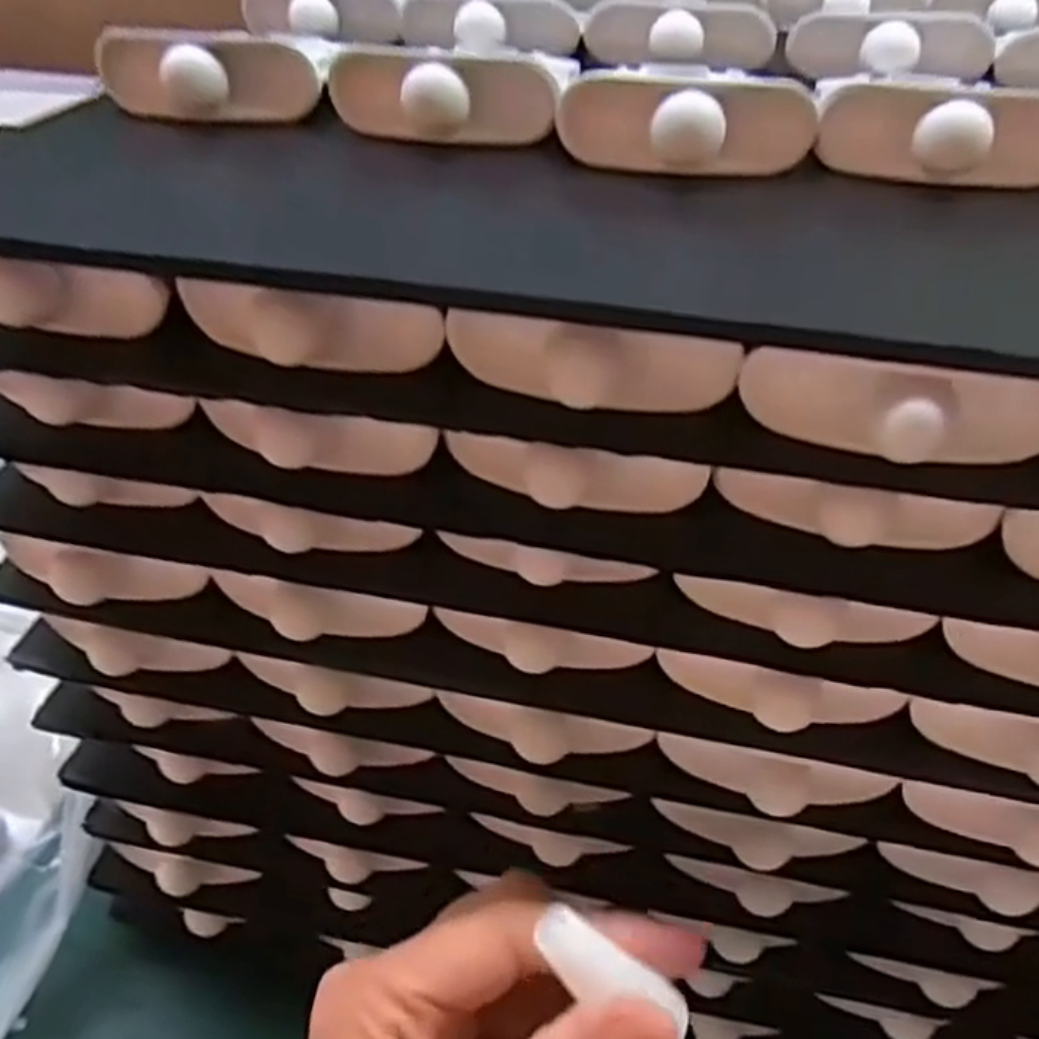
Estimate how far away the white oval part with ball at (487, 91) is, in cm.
23.9
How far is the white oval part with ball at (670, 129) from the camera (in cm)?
22.3
